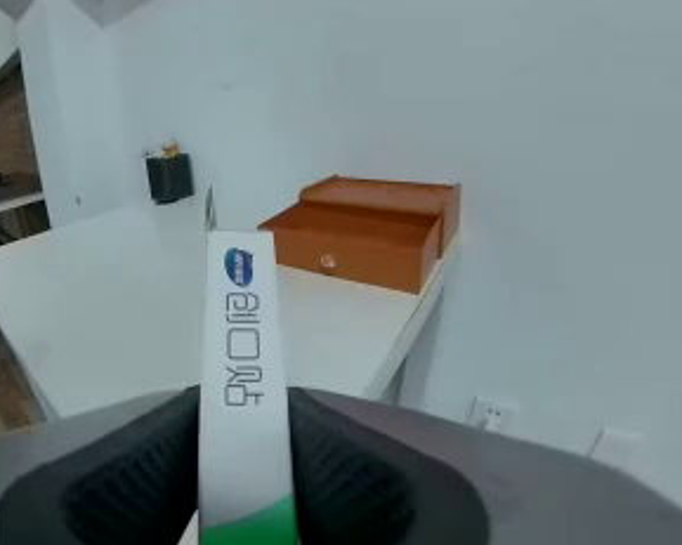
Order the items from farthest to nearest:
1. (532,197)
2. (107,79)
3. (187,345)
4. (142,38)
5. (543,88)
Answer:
(107,79) → (142,38) → (532,197) → (543,88) → (187,345)

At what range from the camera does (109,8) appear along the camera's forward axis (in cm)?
84.9

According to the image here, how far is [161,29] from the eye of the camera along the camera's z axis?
0.799m

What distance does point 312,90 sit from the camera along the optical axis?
27.68 inches

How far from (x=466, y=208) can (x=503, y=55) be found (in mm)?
277

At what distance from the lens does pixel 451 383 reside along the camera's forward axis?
864 millimetres

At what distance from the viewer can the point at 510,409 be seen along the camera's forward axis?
81.6cm

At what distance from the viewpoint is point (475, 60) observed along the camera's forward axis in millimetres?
557

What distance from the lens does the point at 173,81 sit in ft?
2.819

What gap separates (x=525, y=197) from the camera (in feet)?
2.045

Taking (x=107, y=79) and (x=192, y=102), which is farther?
(x=107, y=79)

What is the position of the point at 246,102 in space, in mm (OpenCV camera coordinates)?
(-217, -415, 784)

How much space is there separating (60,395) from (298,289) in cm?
32.9

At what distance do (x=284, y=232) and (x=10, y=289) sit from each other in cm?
49.8

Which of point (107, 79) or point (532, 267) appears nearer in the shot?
point (532, 267)

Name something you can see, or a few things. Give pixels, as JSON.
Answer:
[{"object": "bandage box", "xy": [241, 355]}]

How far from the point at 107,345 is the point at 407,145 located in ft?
1.997

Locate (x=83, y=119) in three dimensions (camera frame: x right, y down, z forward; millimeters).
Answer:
(-886, -529, 953)
